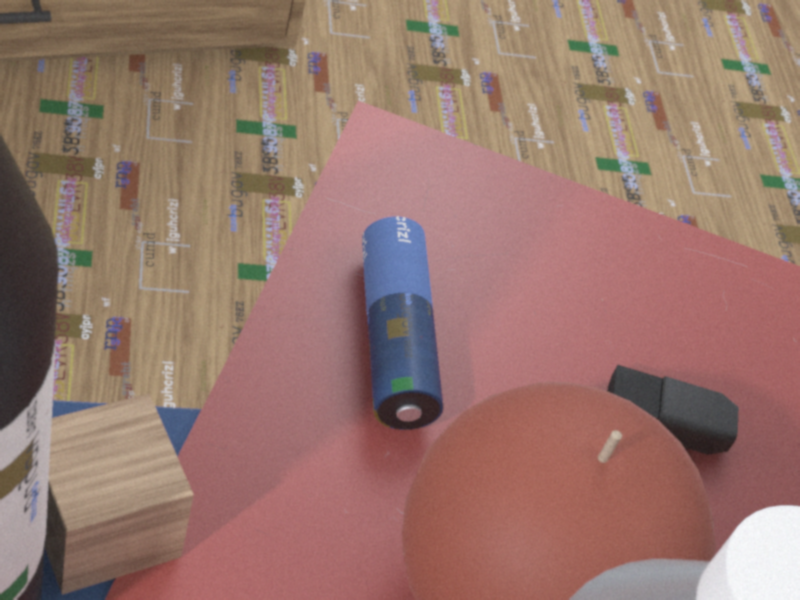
Query: Which is closer: the battery at 401,325, the block at 113,494?
[A] the block
[B] the battery
Result: A
Query: Of the two, pixel 537,546 and pixel 277,358, which one is farther back?
[A] pixel 277,358
[B] pixel 537,546
Result: A
Query: Tell me the distance from the viewpoint to the plug at 681,408.
[A] 0.44 m
[B] 0.92 m
Result: A
Query: Which one is closer up, pixel 702,547 or pixel 796,293?
[A] pixel 796,293
[B] pixel 702,547
Result: B
Query: Which is closer to the camera if you compare pixel 422,441 and pixel 779,201?
[A] pixel 779,201
[B] pixel 422,441
Result: B
Query: Tell me the distance between the camera and pixel 446,526.
[A] 0.34 m
[B] 0.69 m
Result: A
